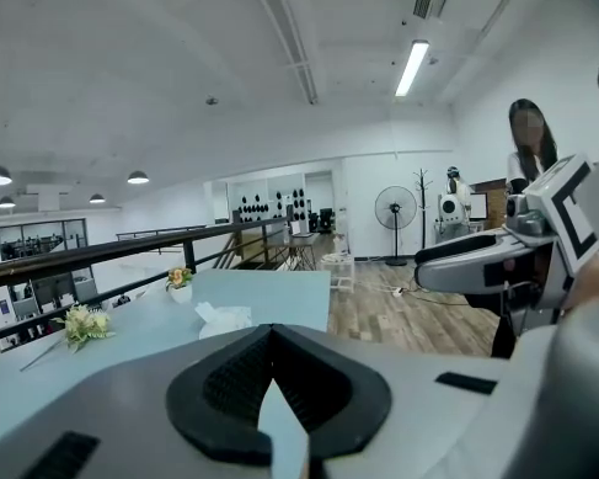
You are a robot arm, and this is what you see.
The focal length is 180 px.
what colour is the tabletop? it's a pale blue.
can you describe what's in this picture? a robot's dark gripper is in front of a table with flowers and a crumpled white item on it, while a person with long dark hair stands near another robot arm in a big white room with a standing fan.
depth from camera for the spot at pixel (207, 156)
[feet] 12.1ft
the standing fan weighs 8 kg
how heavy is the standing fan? 8 kg
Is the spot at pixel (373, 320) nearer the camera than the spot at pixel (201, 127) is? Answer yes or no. Yes
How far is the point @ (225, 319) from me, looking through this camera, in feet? 1.4ft
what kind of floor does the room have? it's a wood-look plank floor.
